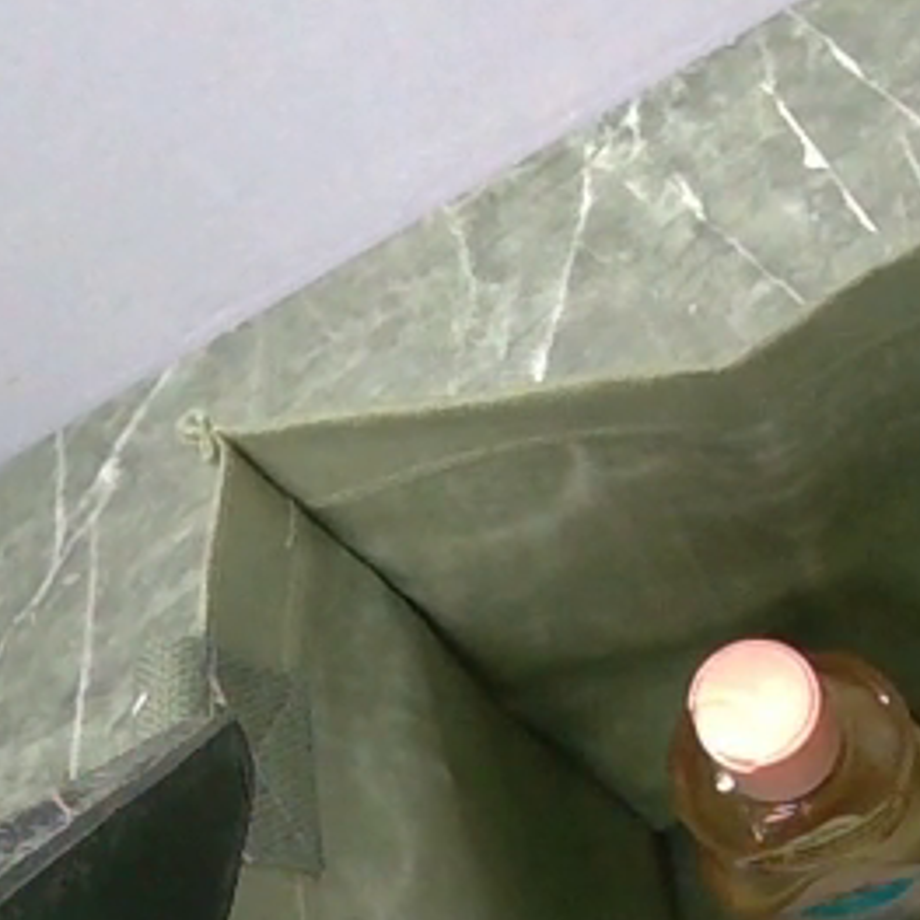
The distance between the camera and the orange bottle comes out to thirteen inches.
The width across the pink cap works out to one inch.
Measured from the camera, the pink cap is twelve inches away.
